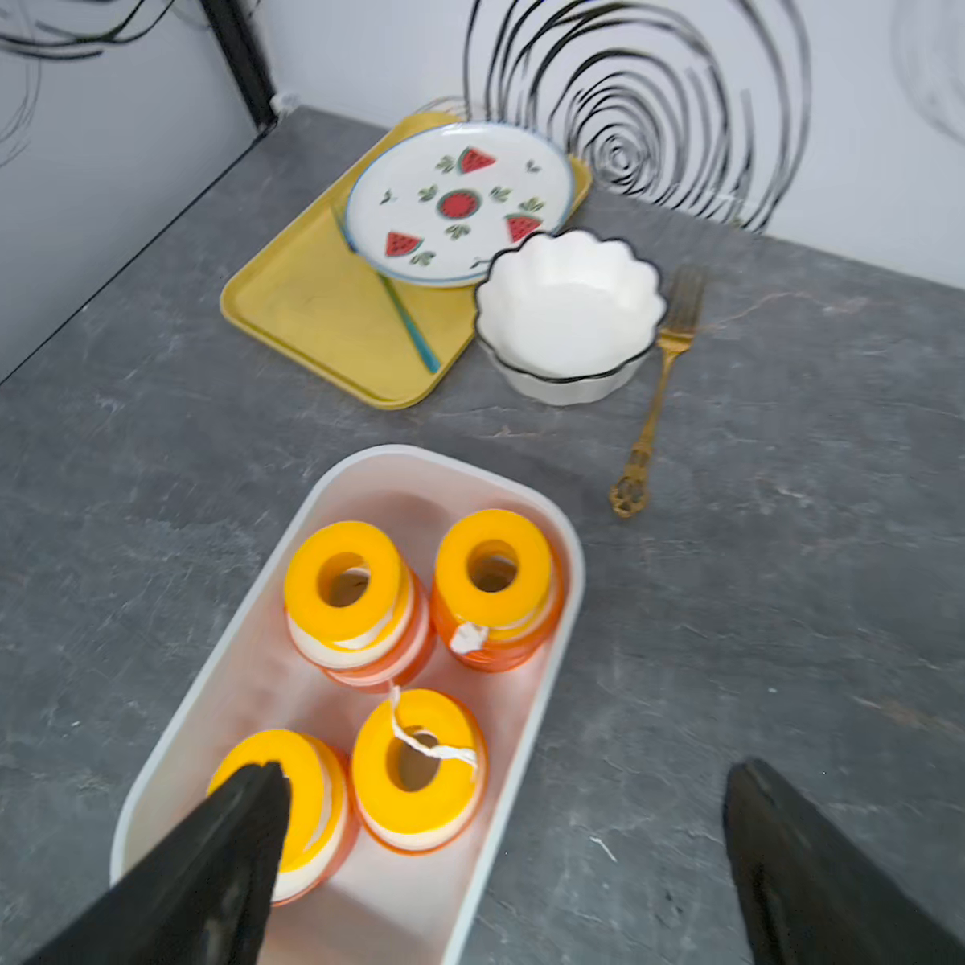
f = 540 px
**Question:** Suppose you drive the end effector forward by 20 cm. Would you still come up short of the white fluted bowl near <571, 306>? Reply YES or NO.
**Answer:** YES

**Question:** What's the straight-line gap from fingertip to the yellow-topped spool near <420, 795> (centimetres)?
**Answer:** 18.2 cm

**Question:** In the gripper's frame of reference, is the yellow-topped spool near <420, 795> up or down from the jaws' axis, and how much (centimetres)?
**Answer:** 14.7 cm down

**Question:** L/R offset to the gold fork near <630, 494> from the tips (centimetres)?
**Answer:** 8.2 cm right

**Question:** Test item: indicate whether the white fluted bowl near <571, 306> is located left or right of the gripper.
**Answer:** right

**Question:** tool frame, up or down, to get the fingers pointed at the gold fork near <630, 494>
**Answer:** down

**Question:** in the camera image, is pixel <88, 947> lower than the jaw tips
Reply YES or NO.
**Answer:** YES

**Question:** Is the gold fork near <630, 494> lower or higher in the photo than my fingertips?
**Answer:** higher

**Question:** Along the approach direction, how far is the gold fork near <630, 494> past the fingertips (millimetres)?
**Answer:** 261 mm

